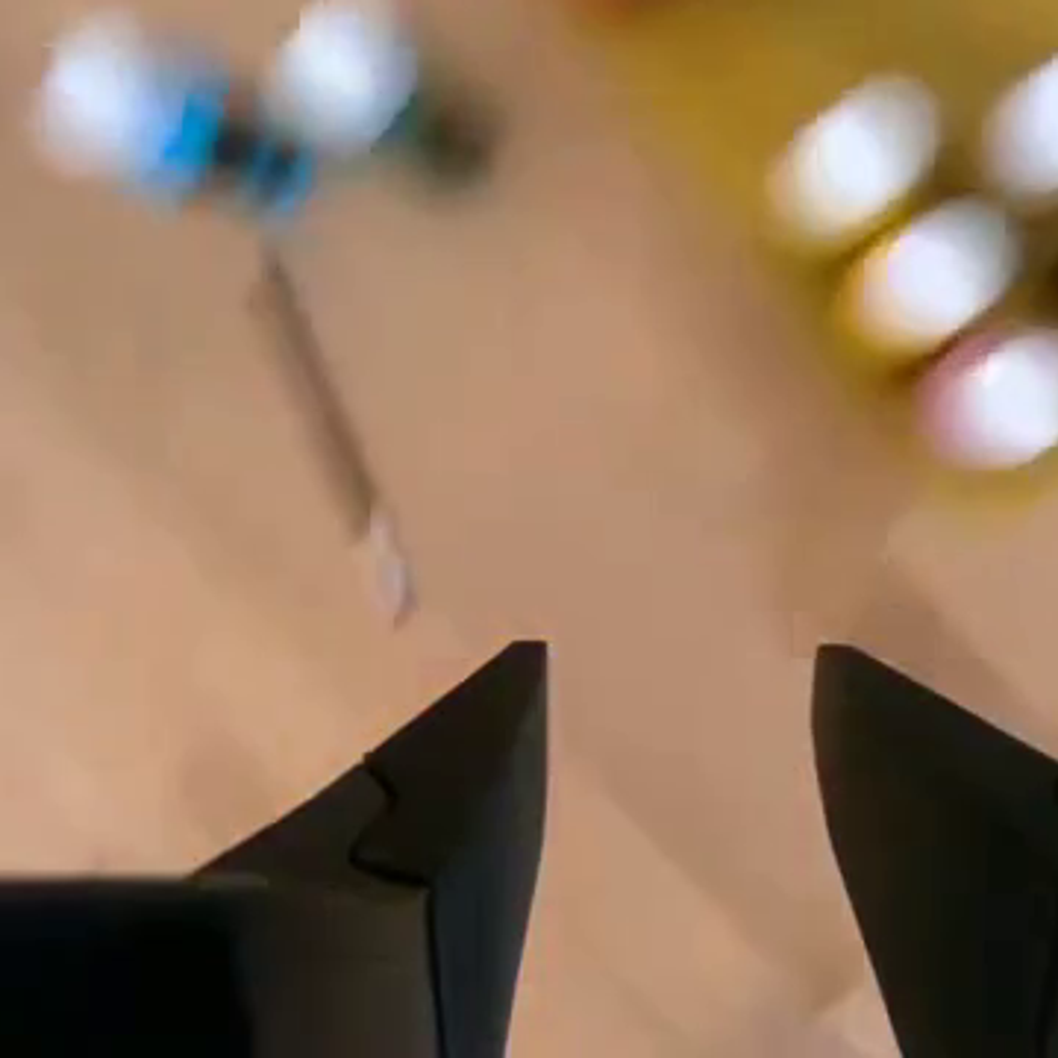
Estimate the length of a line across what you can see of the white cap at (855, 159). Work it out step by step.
Physical size ≈ 2.6 cm
Edge pixels: (820, 117), (892, 203)
Apparent size = √((892 − 820)² + (203 − 117)²) = 112 px
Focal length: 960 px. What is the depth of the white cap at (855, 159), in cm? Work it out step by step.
Depth = focal length × physical size / apparent size = 960 × 2.6 / 112 = 22.3 cm
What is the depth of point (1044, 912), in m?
0.061
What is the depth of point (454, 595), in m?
0.358
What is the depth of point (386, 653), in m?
0.366
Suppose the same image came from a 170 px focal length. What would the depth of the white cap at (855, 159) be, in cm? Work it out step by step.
Depth = focal length × physical size / apparent size = 170 × 2.6 / 112 = 3.9 cm
